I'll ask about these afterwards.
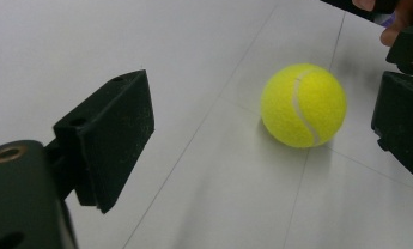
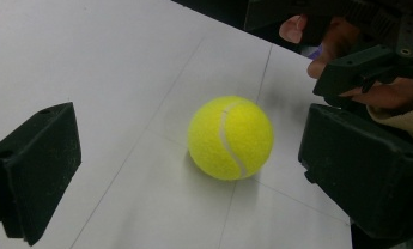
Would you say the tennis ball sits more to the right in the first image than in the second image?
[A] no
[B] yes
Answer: [B] yes
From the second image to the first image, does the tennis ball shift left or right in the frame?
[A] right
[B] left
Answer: [A] right
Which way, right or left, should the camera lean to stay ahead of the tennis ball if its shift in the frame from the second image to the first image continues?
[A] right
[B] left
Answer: [A] right
